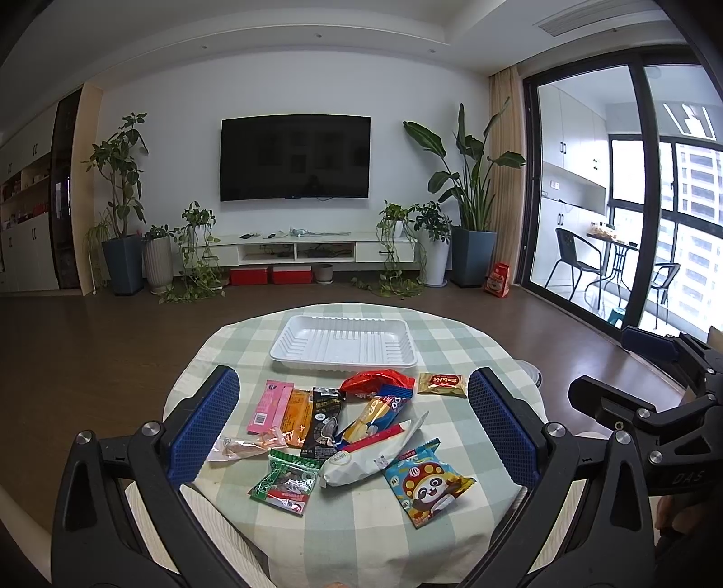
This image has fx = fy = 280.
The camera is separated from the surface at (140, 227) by 2.08 metres.
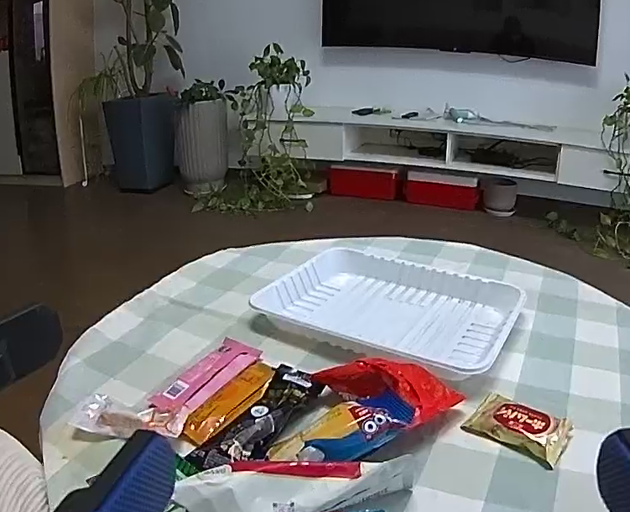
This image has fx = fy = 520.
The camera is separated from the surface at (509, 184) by 2.28 metres.
